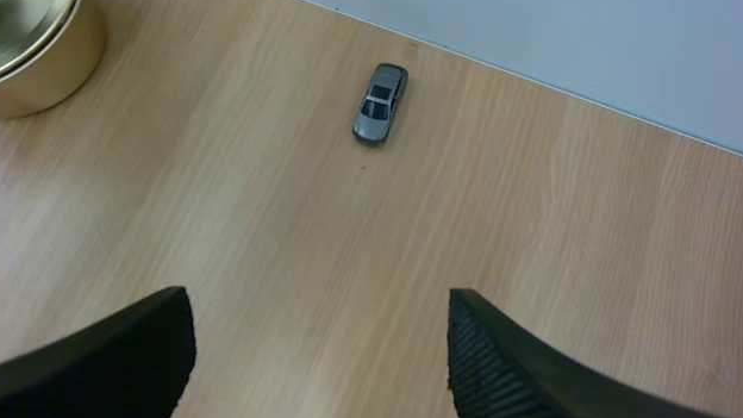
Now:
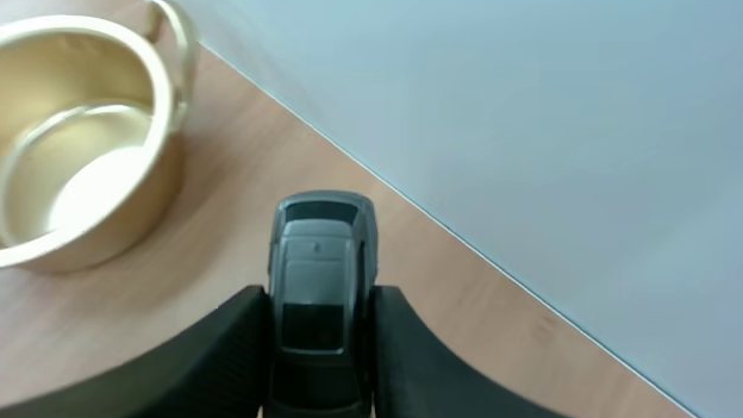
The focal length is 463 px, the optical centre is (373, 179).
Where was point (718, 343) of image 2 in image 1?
out of view
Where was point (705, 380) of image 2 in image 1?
[498, 29]
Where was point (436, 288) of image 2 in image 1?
[332, 48]
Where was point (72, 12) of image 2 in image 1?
out of view
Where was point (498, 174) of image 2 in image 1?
out of view
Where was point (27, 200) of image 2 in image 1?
out of view
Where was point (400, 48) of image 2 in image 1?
out of view
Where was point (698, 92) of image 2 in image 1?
out of view
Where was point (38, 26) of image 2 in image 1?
out of view
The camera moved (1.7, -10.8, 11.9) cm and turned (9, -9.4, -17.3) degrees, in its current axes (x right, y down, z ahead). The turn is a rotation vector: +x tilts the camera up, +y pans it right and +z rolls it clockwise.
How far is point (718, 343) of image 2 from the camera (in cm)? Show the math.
Match in image 1: out of view, so can't triangulate
Estimated depth ~ 17.7 cm
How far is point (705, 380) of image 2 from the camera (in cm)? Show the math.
Match in image 1: (498, 29)
Lens distortion: small
Corrected for the turn = (498, 29) rotated by (-9, 9.4, 17.3) degrees = (608, 154)
Parallax in y = 154 - 380 = -226 px
Pixels from centre = 154 - 179 = -25 px
Depth = (focal length * move down - pixels from centre * move ahead) / parallax = (463 * (-10.8) - (-25) * 11.9) / (-226) = (-5000.4 - (-297.5)) / (-226) = -4702.9 / (-226) = 20.8 cm
